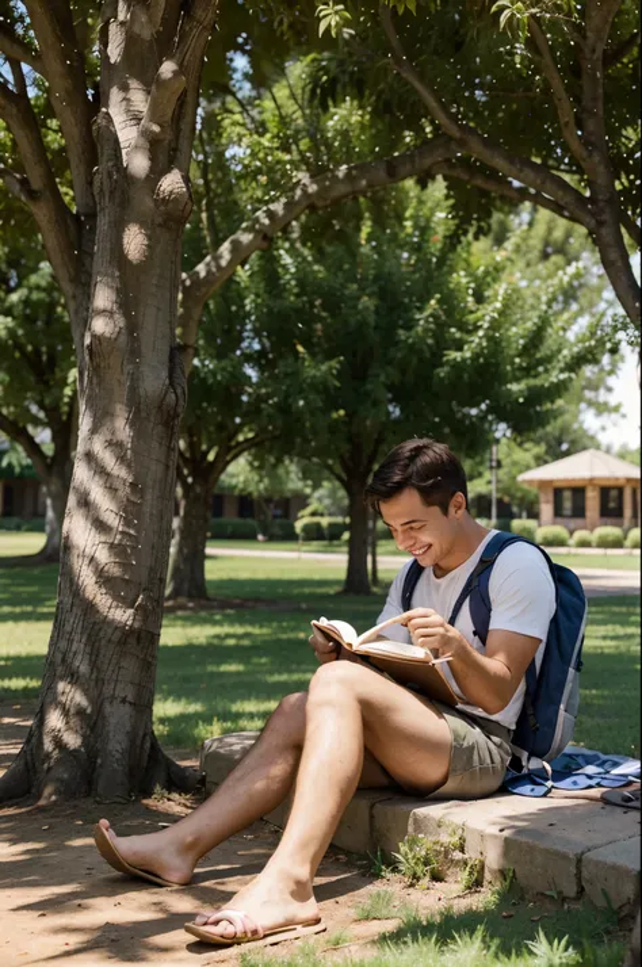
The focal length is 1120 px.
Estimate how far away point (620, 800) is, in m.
3.916
